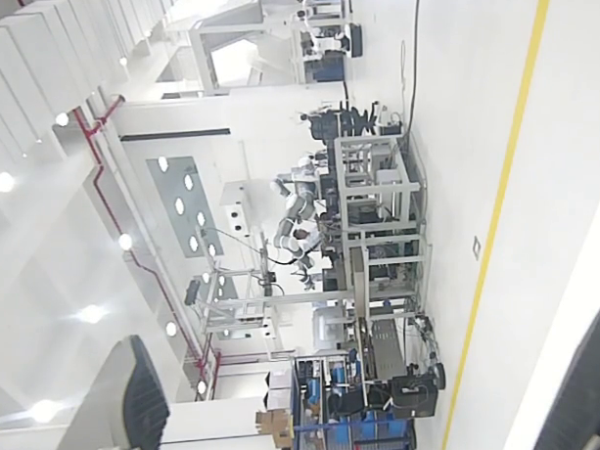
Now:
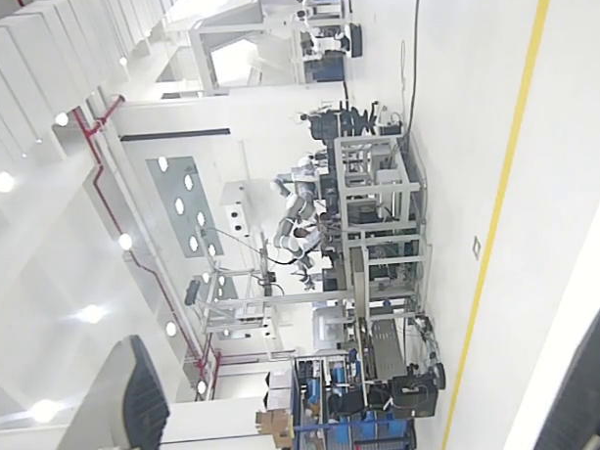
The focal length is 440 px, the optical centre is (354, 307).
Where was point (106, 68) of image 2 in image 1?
[106, 68]
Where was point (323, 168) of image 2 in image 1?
[323, 168]
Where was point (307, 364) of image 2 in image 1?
[307, 364]
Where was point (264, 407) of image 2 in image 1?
[264, 407]
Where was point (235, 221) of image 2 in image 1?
[235, 221]
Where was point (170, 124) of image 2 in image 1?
[171, 124]
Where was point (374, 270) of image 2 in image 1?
[374, 270]
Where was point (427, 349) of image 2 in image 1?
[427, 349]
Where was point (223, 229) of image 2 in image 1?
[223, 229]
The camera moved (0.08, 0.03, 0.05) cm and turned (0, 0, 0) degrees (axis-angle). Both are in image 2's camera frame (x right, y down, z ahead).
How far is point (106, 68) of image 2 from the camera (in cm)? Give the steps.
Match in image 1: (106, 68)
Lens distortion: small
Without the rotation = (106, 68) rotated by (0, 0, 0) degrees = (106, 68)
Disparity in x = 106 - 106 = 0 px, too small to triangulate
Depth ≈ 401.1 cm
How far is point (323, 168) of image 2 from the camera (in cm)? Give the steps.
Match in image 1: (323, 168)
Lens distortion: small
Without the rotation = (323, 168) rotated by (0, 0, 0) degrees = (323, 168)
Disparity in x = 323 - 323 = 0 px, too small to triangulate
Depth ≈ 450.8 cm
